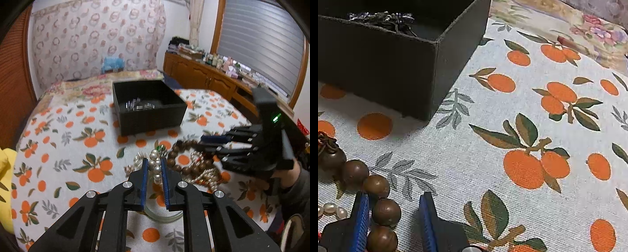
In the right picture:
1. How far away from the viewer does the surface at (456, 136) sit? Roughly is fine. Tell me briefly.
The depth is 16 centimetres.
2. How far away from the viewer does the orange-print cloth at (551, 146) sit? Roughly is fine. Tell me briefly.
The depth is 17 centimetres.
3. How far away from the viewer does the black box at (361, 66) sit? Roughly is fine. Tell me briefly.
The depth is 15 centimetres.
4. How far away from the viewer does the surface at (570, 56) sit? Roughly is fine. Tell me briefly.
The depth is 25 centimetres.
5. How far away from the viewer does the surface at (398, 239) sit? Roughly is fine. Tell me briefly.
The depth is 11 centimetres.
6. How far away from the viewer does the surface at (411, 90) sit? Roughly is fine. Tell me briefly.
The depth is 15 centimetres.
7. What is the direct line distance between the black box at (361, 66) and the orange-print cloth at (551, 146)? Roughly is fine. Tell me briefly.
Best guess: 13 centimetres.
8. Work out how far the surface at (570, 56) is from the surface at (335, 68). Roughly is fine. Tell me briefly.
21 centimetres
